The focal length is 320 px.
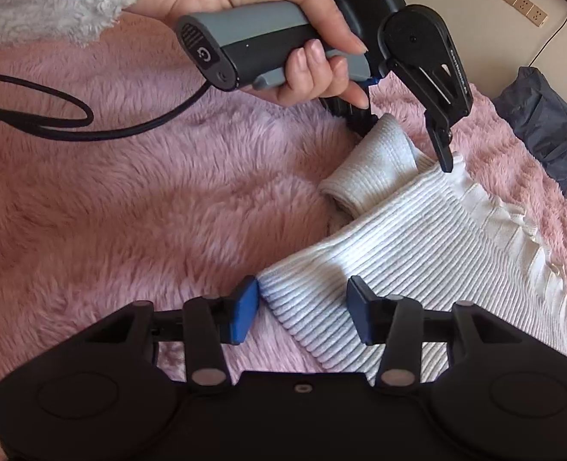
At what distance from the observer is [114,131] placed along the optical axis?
0.576 ft

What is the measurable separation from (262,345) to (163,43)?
0.897ft

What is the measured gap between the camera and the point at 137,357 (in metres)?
0.060

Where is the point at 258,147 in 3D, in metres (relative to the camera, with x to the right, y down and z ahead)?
(-0.018, -0.059, 0.223)

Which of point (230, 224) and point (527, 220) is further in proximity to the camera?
point (527, 220)

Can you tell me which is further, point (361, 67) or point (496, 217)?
point (496, 217)

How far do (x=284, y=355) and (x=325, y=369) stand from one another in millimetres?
22

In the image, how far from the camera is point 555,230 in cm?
35.9

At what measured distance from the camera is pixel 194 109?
218 millimetres

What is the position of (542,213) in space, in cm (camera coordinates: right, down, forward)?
(41.0, -2.1, 38.6)

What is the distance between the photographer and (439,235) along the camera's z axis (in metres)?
0.210

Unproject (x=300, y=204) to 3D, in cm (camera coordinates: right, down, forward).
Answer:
(1.1, -1.6, 20.6)

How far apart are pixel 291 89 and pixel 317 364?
0.145 m

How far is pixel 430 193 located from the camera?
23.5cm

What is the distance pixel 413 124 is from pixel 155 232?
31.3 centimetres

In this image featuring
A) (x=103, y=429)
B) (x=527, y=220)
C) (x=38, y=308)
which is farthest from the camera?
(x=527, y=220)

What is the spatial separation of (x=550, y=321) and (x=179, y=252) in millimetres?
339

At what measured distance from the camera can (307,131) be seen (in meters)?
0.254

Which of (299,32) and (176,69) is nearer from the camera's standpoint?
(299,32)

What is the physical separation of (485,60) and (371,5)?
1.547 m

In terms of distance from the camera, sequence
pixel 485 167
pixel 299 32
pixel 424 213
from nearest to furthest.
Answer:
pixel 299 32, pixel 424 213, pixel 485 167

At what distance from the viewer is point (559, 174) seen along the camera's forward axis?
959mm

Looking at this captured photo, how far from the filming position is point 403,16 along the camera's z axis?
160mm
